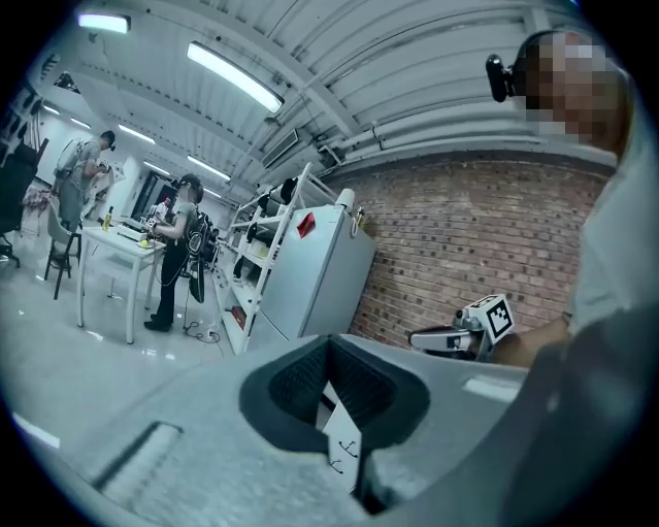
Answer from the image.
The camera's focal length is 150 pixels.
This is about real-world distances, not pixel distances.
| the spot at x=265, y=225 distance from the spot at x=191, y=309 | 5.2 feet |
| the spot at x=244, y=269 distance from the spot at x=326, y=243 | 6.7 feet |
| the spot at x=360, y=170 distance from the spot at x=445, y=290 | 5.5 feet |
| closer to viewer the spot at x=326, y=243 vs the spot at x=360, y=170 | The spot at x=326, y=243 |
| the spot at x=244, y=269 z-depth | 7.8 feet |
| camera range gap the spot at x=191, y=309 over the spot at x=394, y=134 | 1.4 feet |
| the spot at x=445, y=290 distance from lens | 2.9 feet |
